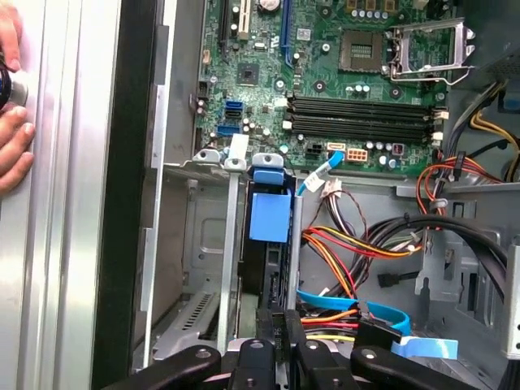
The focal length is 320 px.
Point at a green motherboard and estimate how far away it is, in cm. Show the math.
Pixel: (305, 83)
Edges: (200, 76), (446, 89)
Size in pixels = √((446 - 200)² + (89 - 76)²) = 246 px
Actual size ≈ 24.3 cm
Depth = focal length × actual size / size in pixels = 320 × 24.3 / 246 = 31.6 cm
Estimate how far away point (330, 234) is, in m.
0.29
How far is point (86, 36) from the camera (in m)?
0.34
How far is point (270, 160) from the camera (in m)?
0.18
